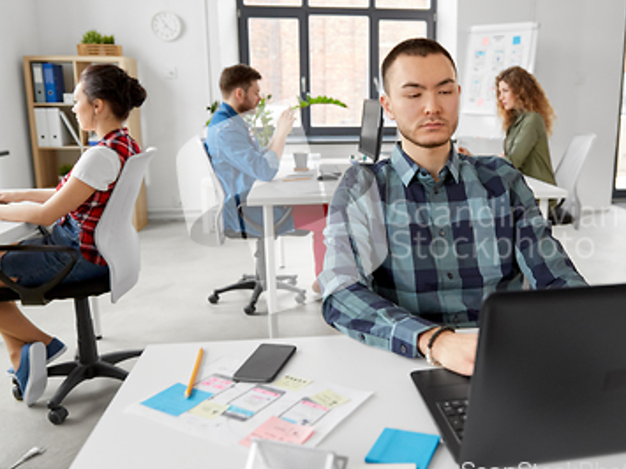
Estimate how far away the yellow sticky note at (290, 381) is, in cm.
91.6
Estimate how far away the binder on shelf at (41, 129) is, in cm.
455.1
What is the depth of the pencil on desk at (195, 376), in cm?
92.0
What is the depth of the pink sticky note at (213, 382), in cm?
90.9
